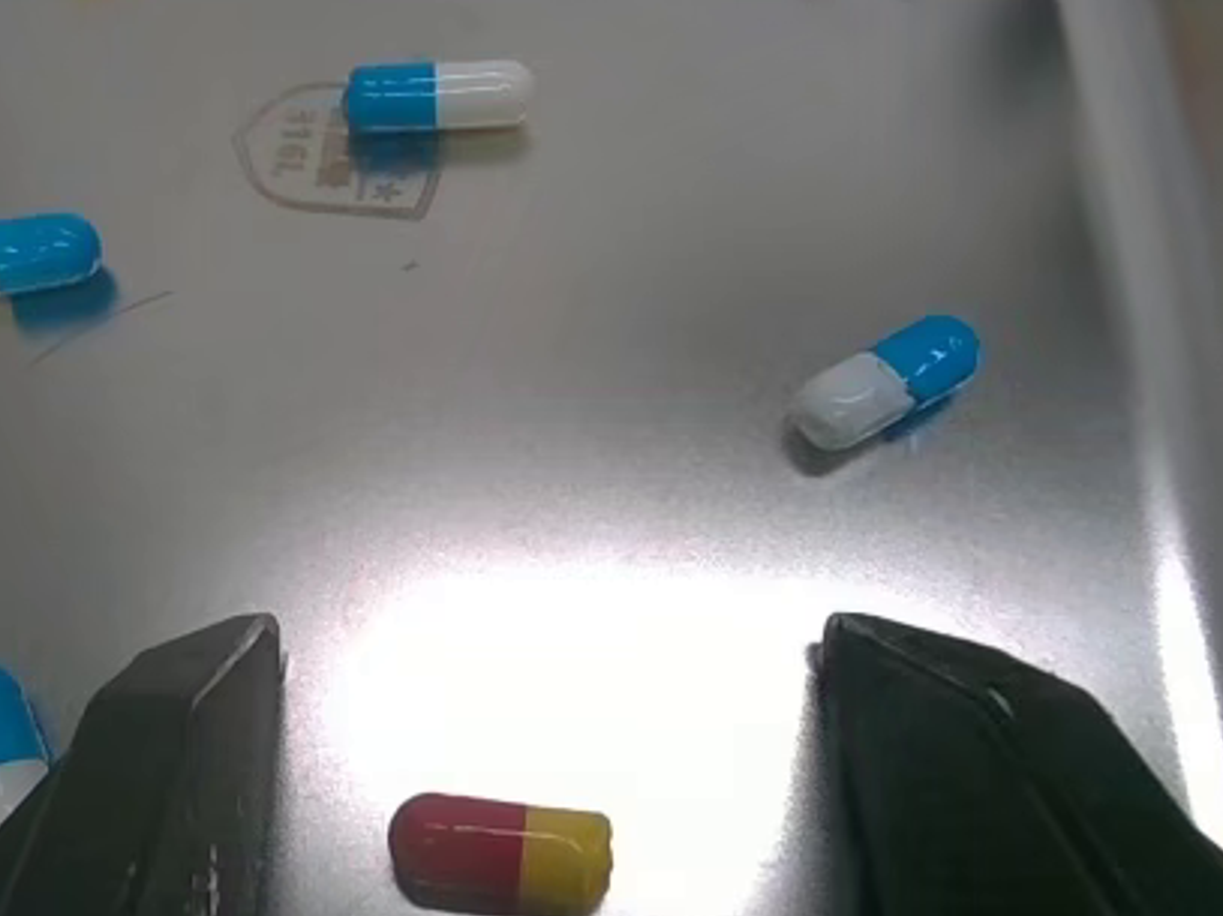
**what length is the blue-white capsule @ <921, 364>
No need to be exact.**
19 millimetres

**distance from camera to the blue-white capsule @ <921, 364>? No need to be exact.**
110 millimetres

